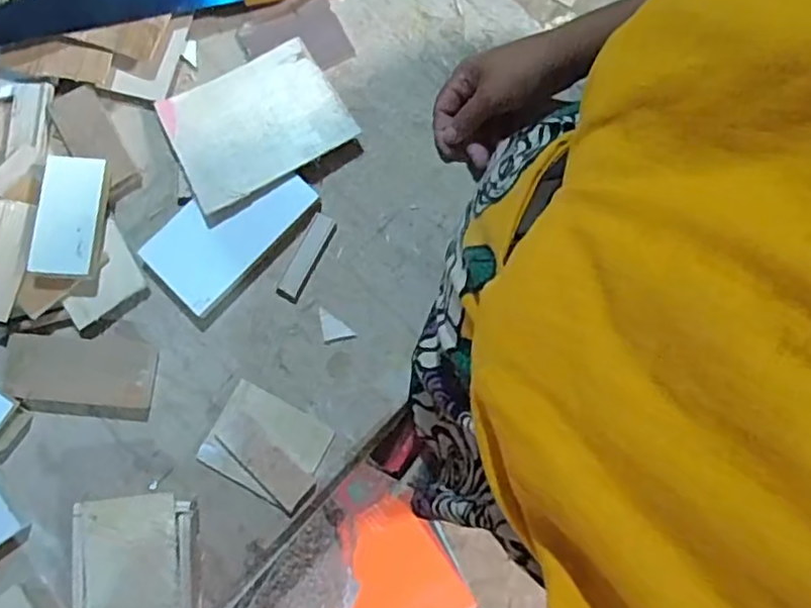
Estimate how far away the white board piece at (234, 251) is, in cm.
56.2
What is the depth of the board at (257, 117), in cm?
57.4
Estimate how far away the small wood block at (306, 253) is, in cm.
55.7
